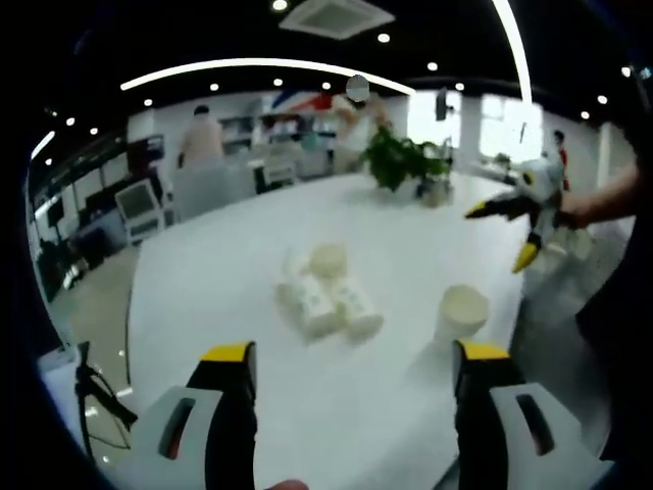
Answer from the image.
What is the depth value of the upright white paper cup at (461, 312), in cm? 24.1cm.
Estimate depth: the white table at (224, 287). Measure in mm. 427mm.
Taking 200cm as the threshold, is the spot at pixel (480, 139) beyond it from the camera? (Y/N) Y.
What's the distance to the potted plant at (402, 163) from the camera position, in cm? 78.9cm.
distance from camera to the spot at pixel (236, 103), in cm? 346.1cm.
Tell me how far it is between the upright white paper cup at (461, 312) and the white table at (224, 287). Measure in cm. 45.8cm.
